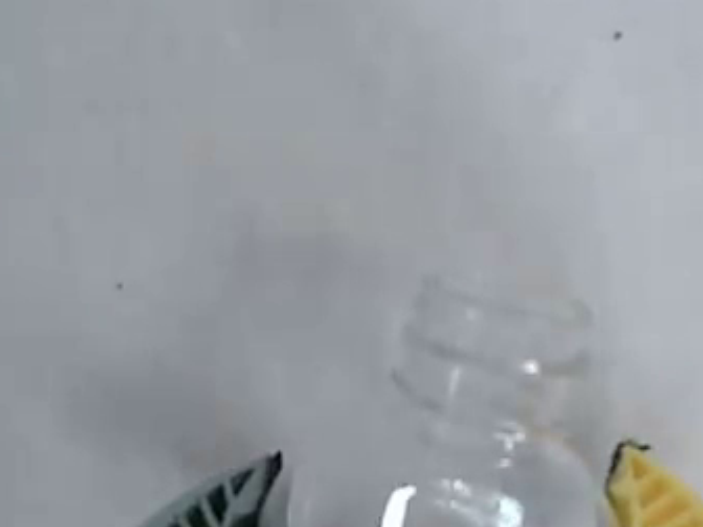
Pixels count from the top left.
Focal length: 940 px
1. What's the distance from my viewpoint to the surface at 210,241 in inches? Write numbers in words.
five inches
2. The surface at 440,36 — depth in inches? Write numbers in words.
five inches
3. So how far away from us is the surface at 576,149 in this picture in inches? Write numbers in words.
five inches
